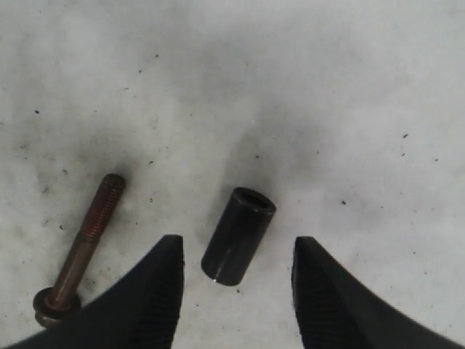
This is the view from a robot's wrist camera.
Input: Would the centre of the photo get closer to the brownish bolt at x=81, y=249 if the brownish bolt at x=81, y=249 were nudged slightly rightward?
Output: yes
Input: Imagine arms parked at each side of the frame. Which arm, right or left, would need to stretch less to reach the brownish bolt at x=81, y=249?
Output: left
